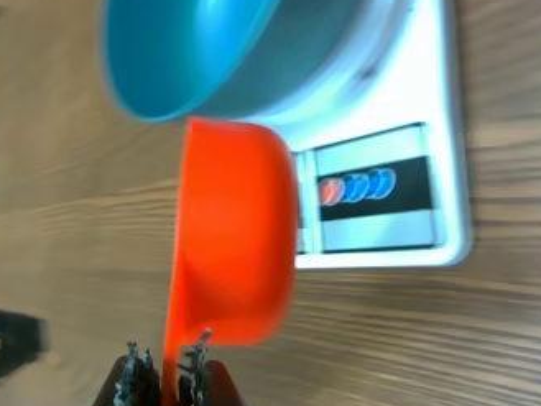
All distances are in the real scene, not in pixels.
Q1. distance the point at <357, 9> and the point at <464, 273>
No need to be exact. Use a full sentence.
A1. Measured in 3D, the distance from the point at <357, 9> to the point at <464, 273> is 13 cm.

Q2. Find the depth of the point at <152, 299>. No need to be exact. Tell me briefly.
A2. The depth of the point at <152, 299> is 42 cm.

Q3. For this image, determine the depth of the point at <464, 273>. No need to be exact. Use a full sentence.
A3. The z-distance from the camera to the point at <464, 273> is 25 cm.

Q4. Which one is closer up, the point at <201, 405> or the point at <134, 178>? Use a full sentence.
A4. Looking at the point at <201, 405> and the point at <134, 178>, what sits nearer the lens is the point at <201, 405>.

Q5. Estimate depth: the point at <477, 341>. No need to be exact. Use a full sentence.
A5. Looking through the camera, the point at <477, 341> is about 24 cm away.

Q6. Camera distance of the point at <357, 9>? No need to be exact. Use a full sentence.
A6. The estimated depth of the point at <357, 9> from the camera is 25 cm.

